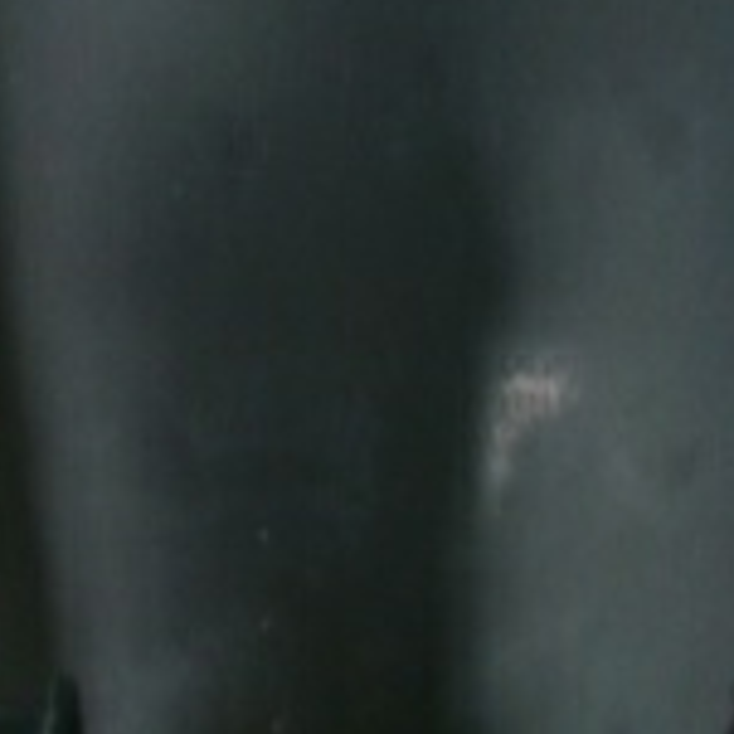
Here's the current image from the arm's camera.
**Question:** Which is at a greater distance from the camera, the spot at (517, 678) or the spot at (172, 367)?
**Answer:** The spot at (517, 678)

**Question:** Depth of the spot at (21, 546) from the viewer?
**Answer:** Roughly 0.136 m

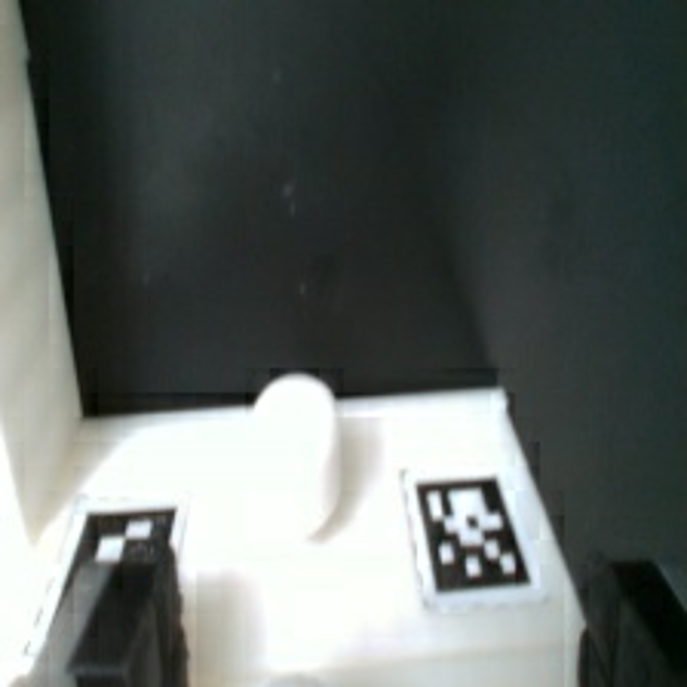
**Question:** Depth of the spot at (470, 41) from the viewer?
**Answer:** Roughly 0.112 m

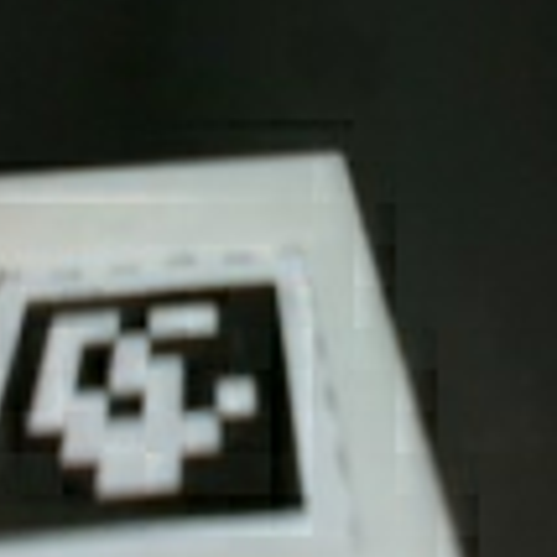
**Question:** Depth of the spot at (356, 96) from the viewer?
**Answer:** Roughly 0.131 m

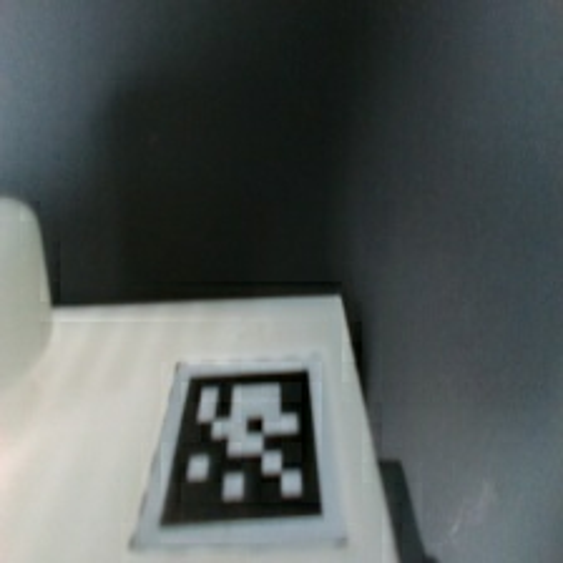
**Question:** Depth of the spot at (240, 247) from the viewer?
**Answer:** Roughly 0.080 m

